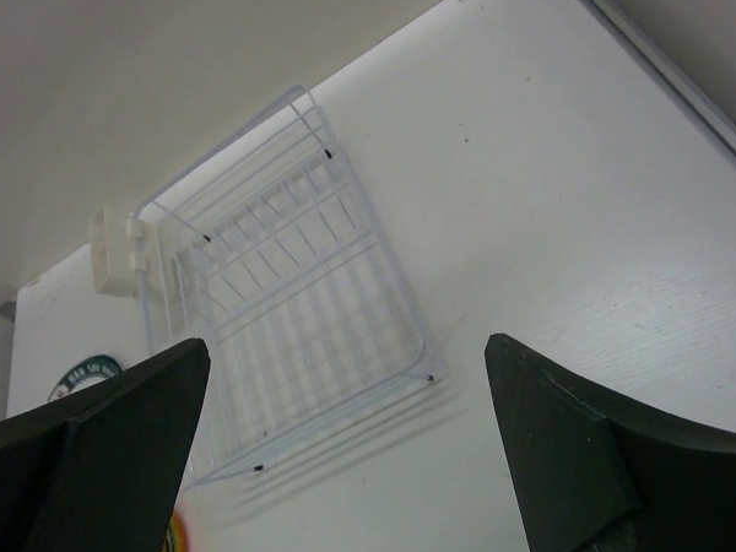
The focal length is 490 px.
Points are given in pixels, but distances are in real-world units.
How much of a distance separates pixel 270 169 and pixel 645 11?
0.526 metres

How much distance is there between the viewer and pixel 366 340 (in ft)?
1.850

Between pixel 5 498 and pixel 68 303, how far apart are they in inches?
36.88

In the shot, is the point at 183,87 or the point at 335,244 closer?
the point at 335,244

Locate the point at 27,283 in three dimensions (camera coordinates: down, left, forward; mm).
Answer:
(16, 681, 952)

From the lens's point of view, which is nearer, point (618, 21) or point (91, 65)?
point (618, 21)

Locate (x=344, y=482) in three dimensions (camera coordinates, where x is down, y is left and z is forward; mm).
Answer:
(222, 26, 514)

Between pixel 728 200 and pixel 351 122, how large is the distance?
466 mm

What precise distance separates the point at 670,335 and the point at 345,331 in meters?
0.333

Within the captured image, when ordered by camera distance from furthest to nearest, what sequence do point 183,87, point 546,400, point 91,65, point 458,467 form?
point 183,87 → point 91,65 → point 458,467 → point 546,400

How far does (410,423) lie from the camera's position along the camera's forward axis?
0.505 meters

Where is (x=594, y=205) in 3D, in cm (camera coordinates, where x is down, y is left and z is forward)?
(-7.3, -23.4, 50.3)

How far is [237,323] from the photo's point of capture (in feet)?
2.175

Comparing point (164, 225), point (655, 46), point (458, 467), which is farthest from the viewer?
point (164, 225)

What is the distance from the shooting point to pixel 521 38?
2.040 ft

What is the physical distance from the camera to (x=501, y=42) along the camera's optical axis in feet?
2.083

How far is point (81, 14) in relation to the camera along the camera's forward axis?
0.592m

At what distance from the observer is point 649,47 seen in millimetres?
556

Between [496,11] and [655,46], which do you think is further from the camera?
[496,11]

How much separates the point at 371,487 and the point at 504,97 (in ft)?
1.578

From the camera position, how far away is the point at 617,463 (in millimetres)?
73

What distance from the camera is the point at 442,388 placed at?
505 mm

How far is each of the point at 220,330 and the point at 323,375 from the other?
188 mm
